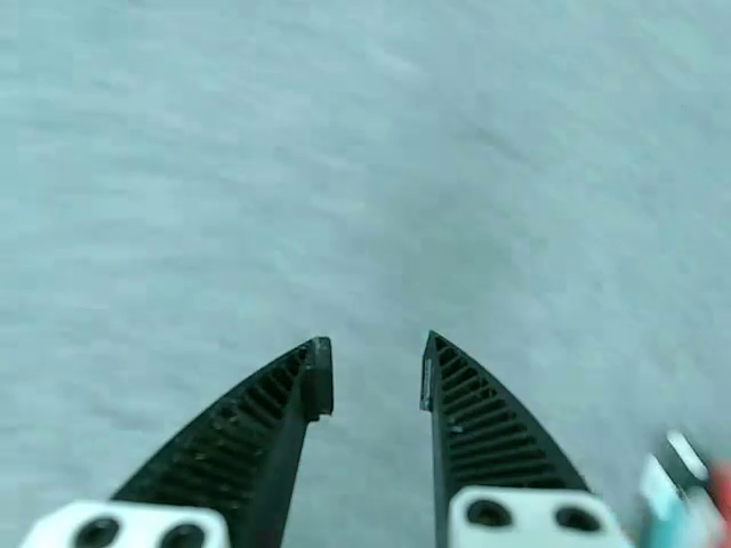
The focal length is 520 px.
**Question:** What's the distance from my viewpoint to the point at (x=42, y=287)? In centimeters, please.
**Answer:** Maybe 25.1 centimeters.

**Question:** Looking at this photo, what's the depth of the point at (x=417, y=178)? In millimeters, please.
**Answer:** It's 294 millimeters away.

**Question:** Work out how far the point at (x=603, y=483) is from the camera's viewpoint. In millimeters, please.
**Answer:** Approximately 289 millimeters.

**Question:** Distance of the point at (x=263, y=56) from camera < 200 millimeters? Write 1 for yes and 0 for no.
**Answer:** 0

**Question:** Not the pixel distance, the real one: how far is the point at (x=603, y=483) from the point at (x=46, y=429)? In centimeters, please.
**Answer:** That's roughly 28.8 centimeters.

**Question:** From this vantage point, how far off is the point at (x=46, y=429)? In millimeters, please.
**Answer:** Approximately 241 millimeters.

